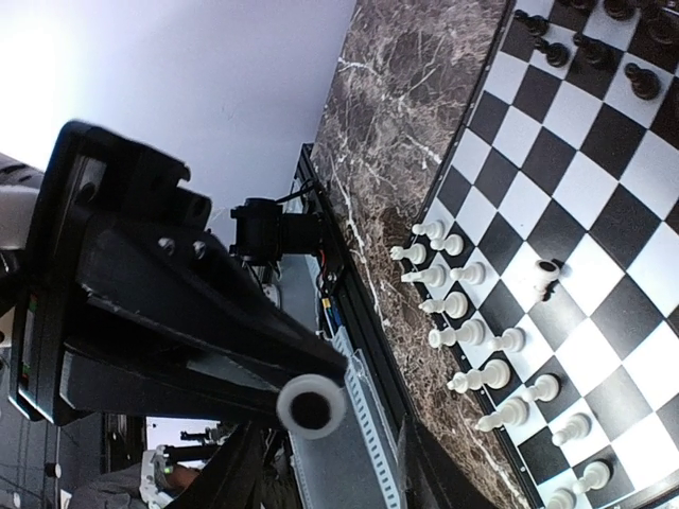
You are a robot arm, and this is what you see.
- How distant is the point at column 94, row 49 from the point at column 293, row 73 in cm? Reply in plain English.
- The real-world distance between the point at column 293, row 73 and the point at column 94, row 49 is approximately 34 centimeters.
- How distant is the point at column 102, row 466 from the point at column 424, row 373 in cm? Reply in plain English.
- The real-world distance between the point at column 424, row 373 and the point at column 102, row 466 is approximately 533 centimeters.
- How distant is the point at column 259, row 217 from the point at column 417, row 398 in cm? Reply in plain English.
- The real-world distance between the point at column 417, row 398 and the point at column 259, row 217 is approximately 30 centimeters.
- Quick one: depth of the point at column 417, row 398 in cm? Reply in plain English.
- The point at column 417, row 398 sits 33 centimeters from the camera.
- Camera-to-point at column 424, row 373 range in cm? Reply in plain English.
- The camera is separated from the point at column 424, row 373 by 32 centimeters.
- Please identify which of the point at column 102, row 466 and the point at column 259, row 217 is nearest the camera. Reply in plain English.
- Between the point at column 102, row 466 and the point at column 259, row 217, the one that comes first in depth is the point at column 259, row 217.
